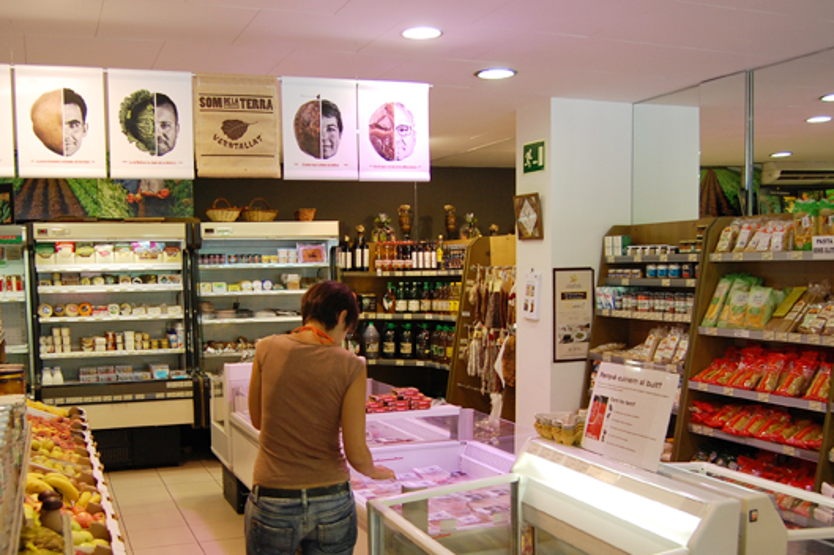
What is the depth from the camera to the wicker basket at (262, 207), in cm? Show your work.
Opposite edges: (242, 210), (278, 210)
Real size parallel to the image plane ≈ 35.5 cm
Apparent size = 278 - 242 = 36 px
Focal length ≈ 860 px
Depth = focal length · real size / apparent size = 860 · 35.5 / 36 = 848.1 cm
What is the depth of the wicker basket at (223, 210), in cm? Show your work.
Opposite edges: (205, 210), (241, 210)
Real size parallel to the image plane ≈ 34.3 cm
Apparent size = 241 - 205 = 36 px
Depth = focal length · real size / apparent size = 860 · 34.3 / 36 = 819.4 cm
